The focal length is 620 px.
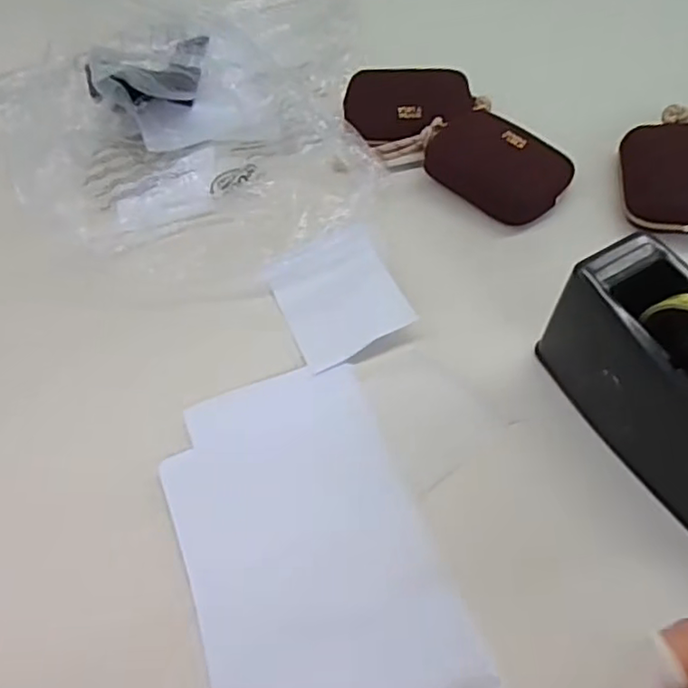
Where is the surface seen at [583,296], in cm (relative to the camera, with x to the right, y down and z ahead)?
(13.9, -2.8, 35.8)

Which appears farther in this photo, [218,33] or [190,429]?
[218,33]

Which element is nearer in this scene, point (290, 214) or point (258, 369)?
point (258, 369)

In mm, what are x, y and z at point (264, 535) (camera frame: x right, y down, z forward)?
(-48, 116, 373)

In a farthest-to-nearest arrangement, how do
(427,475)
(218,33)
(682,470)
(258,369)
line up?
(218,33) → (258,369) → (427,475) → (682,470)

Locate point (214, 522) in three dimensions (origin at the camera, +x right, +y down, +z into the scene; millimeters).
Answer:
(-79, 109, 375)

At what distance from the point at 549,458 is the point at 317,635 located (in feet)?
0.58

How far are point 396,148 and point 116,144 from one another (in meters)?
0.27

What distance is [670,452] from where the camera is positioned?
34.0 centimetres

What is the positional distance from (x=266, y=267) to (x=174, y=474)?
18.2cm

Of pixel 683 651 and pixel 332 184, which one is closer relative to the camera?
pixel 683 651

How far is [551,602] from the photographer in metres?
0.36

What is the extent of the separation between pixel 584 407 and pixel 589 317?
0.07 metres

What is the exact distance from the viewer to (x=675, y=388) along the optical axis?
32.2cm

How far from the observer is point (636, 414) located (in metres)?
0.35

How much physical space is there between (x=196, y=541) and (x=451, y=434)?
173 millimetres

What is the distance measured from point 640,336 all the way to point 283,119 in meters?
0.39

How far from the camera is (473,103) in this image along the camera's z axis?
561mm

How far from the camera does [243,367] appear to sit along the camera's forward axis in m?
0.45

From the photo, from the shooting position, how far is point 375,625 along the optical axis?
1.143ft

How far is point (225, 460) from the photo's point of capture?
0.40m

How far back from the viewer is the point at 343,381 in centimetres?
43.3

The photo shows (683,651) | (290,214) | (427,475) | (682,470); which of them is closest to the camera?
(683,651)
